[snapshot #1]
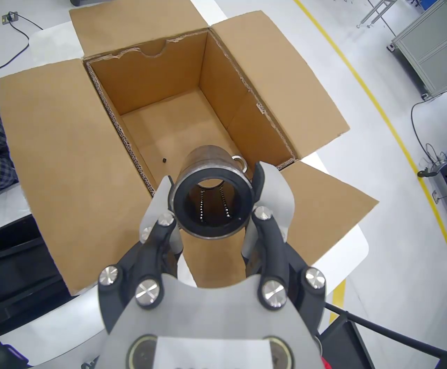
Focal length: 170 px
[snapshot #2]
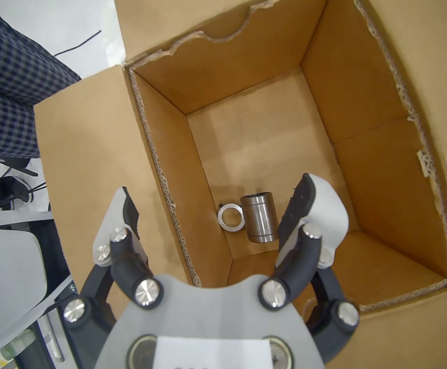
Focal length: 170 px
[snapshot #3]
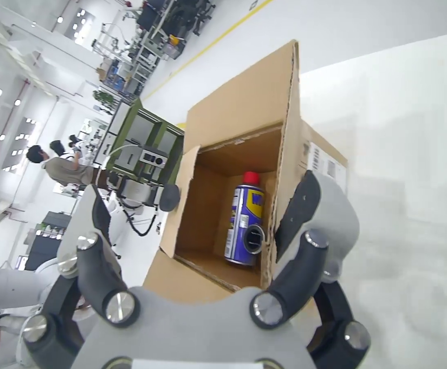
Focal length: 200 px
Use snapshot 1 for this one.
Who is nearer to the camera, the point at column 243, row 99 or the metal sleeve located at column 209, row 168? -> The metal sleeve located at column 209, row 168.
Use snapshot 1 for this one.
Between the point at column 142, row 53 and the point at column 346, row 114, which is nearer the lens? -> The point at column 142, row 53.
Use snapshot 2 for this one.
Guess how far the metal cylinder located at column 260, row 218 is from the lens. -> About 24.4 centimetres.
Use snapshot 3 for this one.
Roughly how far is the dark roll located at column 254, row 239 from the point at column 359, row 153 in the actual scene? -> About 24.1 centimetres.
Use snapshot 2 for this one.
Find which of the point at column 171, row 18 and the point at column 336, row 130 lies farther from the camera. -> The point at column 336, row 130.
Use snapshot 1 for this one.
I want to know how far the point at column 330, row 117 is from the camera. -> About 28.3 centimetres.
